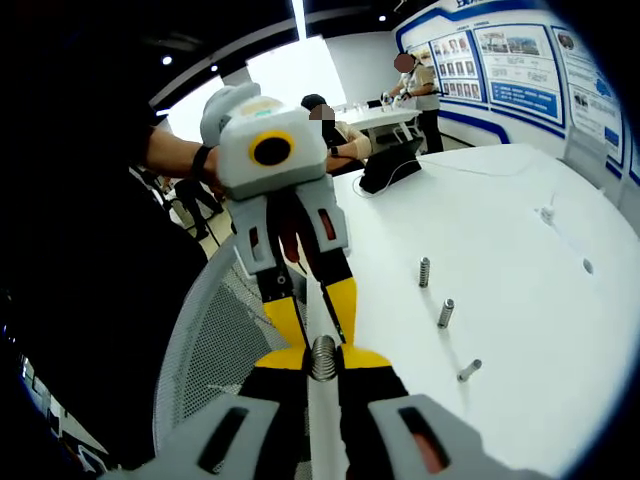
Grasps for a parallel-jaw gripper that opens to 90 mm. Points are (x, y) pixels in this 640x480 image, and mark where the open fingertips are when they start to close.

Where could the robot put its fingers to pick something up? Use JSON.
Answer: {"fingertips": [[414, 275], [434, 272]]}

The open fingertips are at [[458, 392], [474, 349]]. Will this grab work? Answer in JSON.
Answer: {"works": true}

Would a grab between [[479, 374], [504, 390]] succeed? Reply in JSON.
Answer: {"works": false, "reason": "misses"}

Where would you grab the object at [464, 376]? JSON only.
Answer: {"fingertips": [[461, 361], [477, 381]]}

